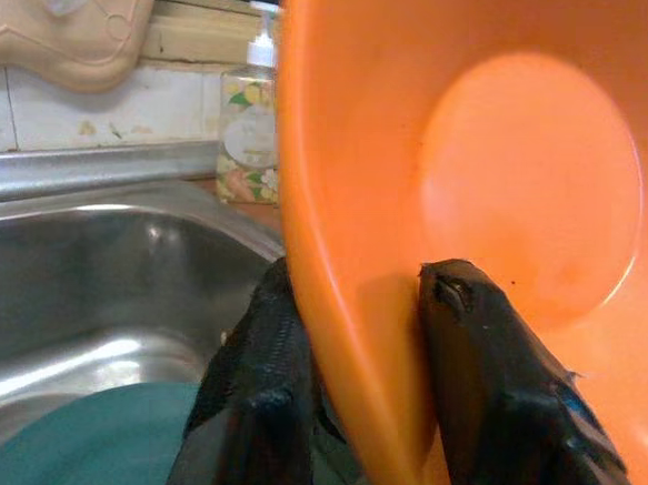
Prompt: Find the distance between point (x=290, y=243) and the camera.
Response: 6.6 cm

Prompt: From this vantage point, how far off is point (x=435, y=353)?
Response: 8.0 cm

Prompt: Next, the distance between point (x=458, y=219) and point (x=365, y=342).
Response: 6.1 cm

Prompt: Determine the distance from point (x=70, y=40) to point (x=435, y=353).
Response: 43.0 cm

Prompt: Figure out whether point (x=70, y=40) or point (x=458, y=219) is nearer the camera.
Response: Point (x=458, y=219)

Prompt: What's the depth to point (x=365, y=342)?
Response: 6.4 cm

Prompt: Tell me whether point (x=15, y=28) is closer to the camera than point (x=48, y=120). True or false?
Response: True

